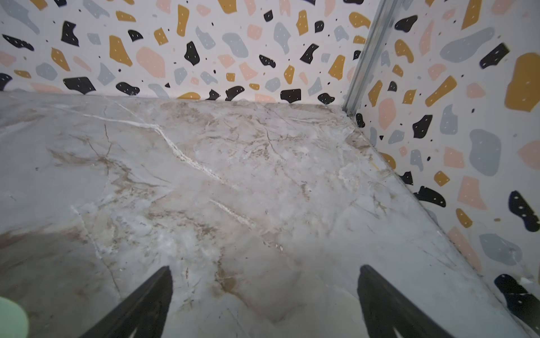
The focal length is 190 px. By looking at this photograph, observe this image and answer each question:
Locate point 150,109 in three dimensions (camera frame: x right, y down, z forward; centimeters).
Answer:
(-23.9, -10.9, 39.4)

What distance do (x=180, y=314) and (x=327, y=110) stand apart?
453 millimetres

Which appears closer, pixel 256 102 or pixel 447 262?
pixel 447 262

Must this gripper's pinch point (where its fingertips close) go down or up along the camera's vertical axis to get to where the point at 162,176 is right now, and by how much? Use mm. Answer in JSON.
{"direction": "up", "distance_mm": 36}

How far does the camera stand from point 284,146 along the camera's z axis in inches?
13.65

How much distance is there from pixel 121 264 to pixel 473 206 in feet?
1.472

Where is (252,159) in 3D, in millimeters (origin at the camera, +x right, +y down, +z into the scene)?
(-21, -8, 313)

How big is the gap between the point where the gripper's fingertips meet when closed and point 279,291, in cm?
10.9

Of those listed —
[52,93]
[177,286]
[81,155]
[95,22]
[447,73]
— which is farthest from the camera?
[52,93]

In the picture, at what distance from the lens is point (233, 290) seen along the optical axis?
7.06 inches

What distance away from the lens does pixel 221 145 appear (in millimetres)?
332

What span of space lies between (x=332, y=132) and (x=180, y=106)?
32.8 cm

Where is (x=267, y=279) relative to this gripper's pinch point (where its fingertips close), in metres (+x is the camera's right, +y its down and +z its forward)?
(0.003, 0.056, 0.095)

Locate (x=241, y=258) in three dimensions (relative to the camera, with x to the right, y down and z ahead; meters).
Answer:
(-0.025, 0.092, 0.201)

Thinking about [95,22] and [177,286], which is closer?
[177,286]

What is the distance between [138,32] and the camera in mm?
389

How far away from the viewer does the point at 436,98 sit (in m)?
0.322

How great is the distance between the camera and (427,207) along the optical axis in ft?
1.096

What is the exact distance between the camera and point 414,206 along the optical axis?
0.275 meters

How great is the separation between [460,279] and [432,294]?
0.146ft

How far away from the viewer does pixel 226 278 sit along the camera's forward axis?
0.608ft

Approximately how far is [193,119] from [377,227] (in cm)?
35.7

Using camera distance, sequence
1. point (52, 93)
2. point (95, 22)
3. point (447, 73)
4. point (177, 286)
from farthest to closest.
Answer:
1. point (52, 93)
2. point (95, 22)
3. point (447, 73)
4. point (177, 286)

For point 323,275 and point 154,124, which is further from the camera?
point 154,124

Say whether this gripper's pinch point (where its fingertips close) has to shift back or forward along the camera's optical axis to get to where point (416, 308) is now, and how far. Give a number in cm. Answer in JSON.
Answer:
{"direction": "back", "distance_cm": 2.8}

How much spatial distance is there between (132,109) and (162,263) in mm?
323

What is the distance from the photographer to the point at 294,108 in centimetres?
45.8
